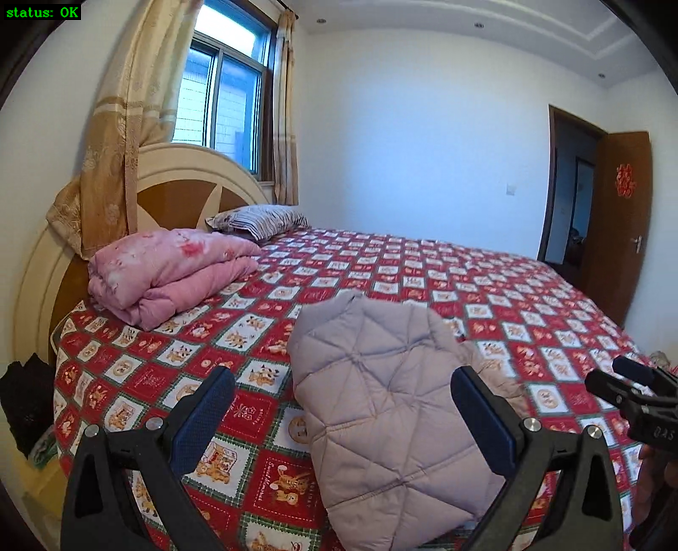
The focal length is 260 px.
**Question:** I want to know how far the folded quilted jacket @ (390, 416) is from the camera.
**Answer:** It's 245 mm away.

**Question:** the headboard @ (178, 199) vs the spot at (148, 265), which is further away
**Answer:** The headboard @ (178, 199) is further away.

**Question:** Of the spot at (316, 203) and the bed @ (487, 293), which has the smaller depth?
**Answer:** Going with the bed @ (487, 293).

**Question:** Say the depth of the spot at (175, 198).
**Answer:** Roughly 980 mm from the viewpoint.

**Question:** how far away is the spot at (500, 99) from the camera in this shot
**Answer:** It's 1591 mm away.

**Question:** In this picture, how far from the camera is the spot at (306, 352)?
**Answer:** It's roughly 338 mm from the lens.

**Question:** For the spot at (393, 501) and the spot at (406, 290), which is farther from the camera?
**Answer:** It's the spot at (406, 290).

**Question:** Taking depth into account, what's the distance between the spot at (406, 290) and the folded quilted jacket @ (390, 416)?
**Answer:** The distance is about 594 mm.

